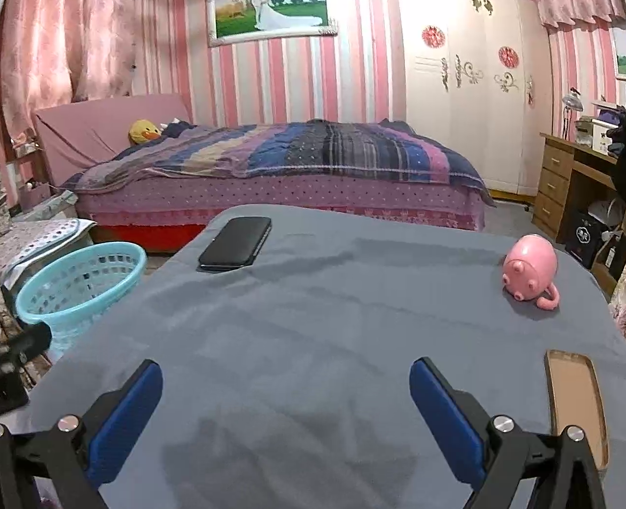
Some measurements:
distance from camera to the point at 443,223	1.204 m
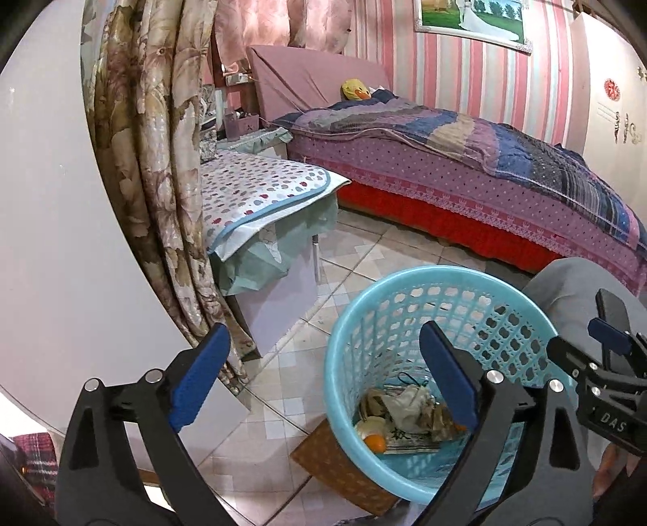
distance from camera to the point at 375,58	2.183 m
